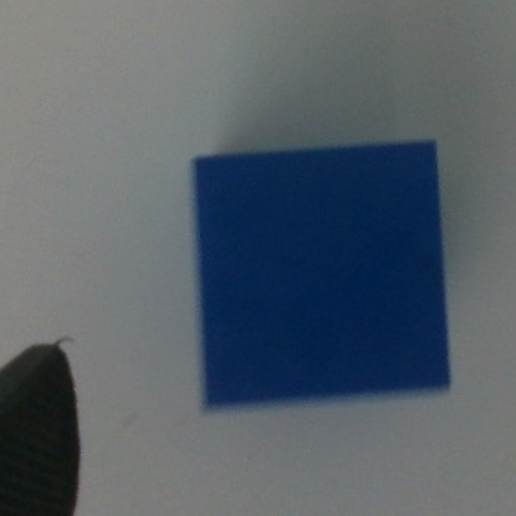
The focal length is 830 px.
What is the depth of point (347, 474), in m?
0.219
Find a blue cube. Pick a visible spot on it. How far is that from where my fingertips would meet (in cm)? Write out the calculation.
Where the fingertips would meet: pixel (328, 402), depth: about 11.9 cm
Blue cube: pixel (320, 276), depth: about 16.9 cm
Ahead = object depth - fingertip depth = 16.9 - 11.9 = 5.0 cm
Right of the fingertips: about 0.0 cm
Down from the fingertips: about -1.3 cm
Distance = sqrt(ahead^2 + right^2 + down^2) = sqrt(5.0^2 + 0.0^2 + (-1.3)^2) = 5.2 cm
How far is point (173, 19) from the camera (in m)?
0.217
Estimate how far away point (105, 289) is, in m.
0.216
